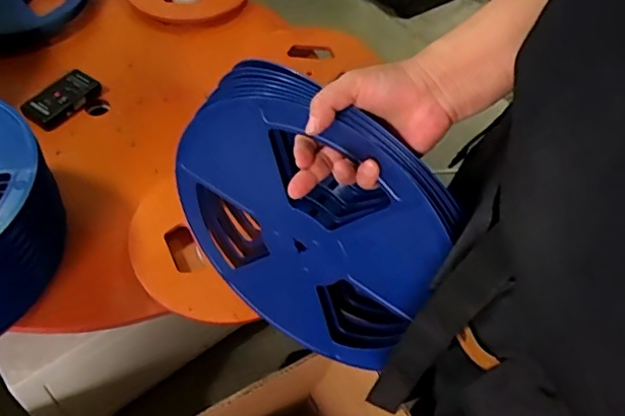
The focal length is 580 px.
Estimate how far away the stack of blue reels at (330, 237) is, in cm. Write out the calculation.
Endpoints: (182, 134), (428, 296)
Real size ≈ 29.0 cm
Apparent size = sqrt((428 - 182)^2 + (296 - 134)^2) = 295 px
Distance = focal length * real size / apparent size = 580 * 29.0 / 295 = 57.0 cm
